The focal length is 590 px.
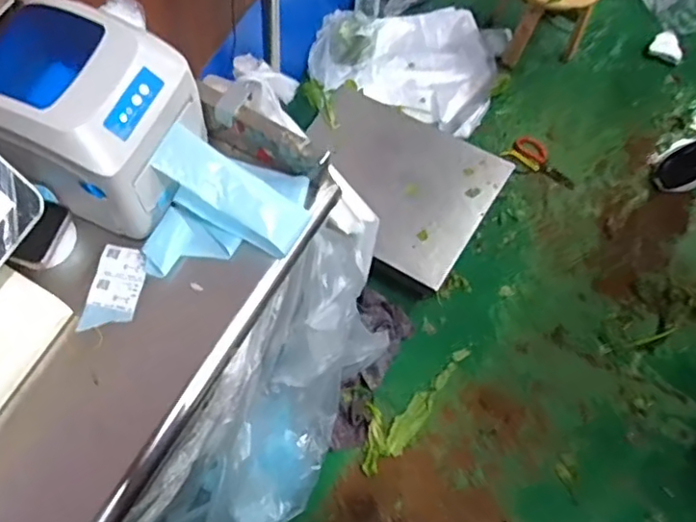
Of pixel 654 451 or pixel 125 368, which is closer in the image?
pixel 125 368

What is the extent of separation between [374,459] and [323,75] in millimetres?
1022

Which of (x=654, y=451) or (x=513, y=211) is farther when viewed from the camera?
(x=513, y=211)

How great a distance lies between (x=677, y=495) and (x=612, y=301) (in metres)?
0.45

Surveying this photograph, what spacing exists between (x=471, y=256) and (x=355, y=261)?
79.9 centimetres

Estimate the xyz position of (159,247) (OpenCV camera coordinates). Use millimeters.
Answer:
(-224, -16, 672)

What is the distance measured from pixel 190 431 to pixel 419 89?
1.34 metres

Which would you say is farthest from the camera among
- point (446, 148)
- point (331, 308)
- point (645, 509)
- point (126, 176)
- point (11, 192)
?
point (446, 148)

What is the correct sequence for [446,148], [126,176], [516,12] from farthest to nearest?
[516,12]
[446,148]
[126,176]

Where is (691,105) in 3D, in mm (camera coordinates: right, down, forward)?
(859, -390, 1793)

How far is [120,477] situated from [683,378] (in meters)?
1.33

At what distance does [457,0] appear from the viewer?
1927 mm

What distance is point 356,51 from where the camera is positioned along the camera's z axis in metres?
1.73

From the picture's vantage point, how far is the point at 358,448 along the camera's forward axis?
1327mm

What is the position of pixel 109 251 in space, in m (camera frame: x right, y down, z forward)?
(-0.290, -0.012, 0.680)

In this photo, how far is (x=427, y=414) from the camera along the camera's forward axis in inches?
54.10

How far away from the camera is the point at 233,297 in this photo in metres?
0.68

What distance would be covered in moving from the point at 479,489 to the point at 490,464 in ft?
0.20

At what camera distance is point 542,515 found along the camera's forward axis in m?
1.34

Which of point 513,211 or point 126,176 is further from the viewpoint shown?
point 513,211

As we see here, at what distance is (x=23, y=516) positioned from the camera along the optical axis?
1.823ft

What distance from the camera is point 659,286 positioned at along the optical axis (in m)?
1.58

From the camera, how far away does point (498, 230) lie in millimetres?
1598
